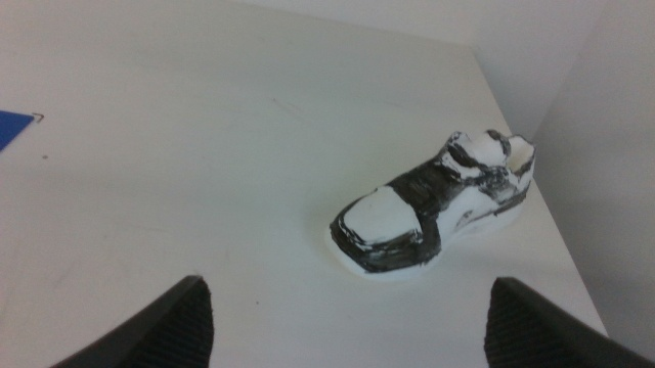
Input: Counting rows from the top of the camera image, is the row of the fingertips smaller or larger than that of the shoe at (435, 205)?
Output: Larger.
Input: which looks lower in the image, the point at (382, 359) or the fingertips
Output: The point at (382, 359).
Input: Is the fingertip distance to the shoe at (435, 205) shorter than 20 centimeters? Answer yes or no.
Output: Yes.
